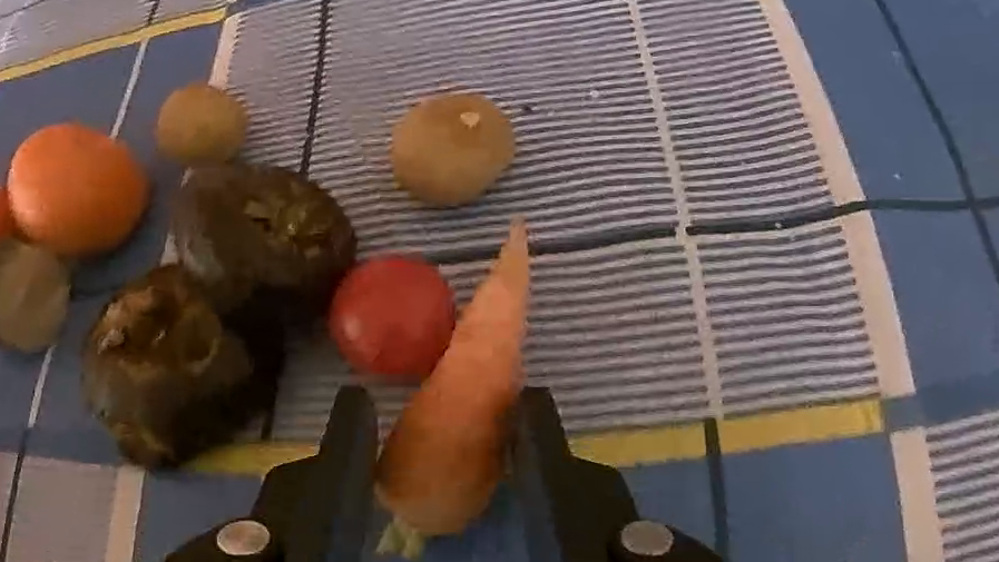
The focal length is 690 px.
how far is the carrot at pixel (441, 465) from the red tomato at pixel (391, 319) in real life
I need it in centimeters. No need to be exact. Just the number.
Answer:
3
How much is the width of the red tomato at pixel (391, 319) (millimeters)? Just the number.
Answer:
25
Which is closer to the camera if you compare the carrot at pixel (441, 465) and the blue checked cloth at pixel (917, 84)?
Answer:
carrot
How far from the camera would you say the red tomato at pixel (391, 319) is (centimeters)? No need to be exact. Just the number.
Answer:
13
